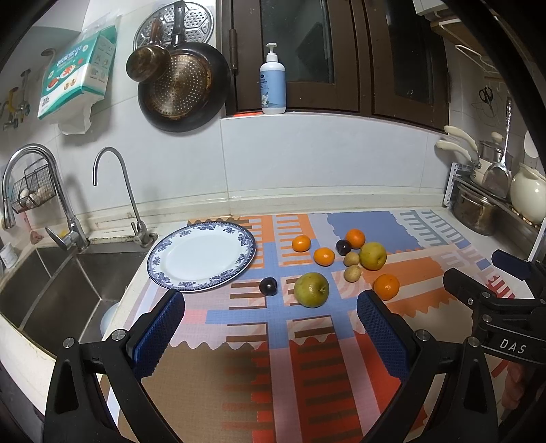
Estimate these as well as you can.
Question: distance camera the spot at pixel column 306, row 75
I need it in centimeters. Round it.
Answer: 43 centimeters or so.

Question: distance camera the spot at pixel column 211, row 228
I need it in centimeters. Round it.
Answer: 47 centimeters or so.

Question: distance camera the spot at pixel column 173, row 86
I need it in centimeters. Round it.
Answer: 33 centimeters or so.

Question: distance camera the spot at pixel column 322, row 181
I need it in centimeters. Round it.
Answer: 52 centimeters or so.

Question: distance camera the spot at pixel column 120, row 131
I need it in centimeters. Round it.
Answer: 40 centimeters or so.

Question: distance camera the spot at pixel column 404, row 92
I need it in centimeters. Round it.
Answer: 44 centimeters or so.

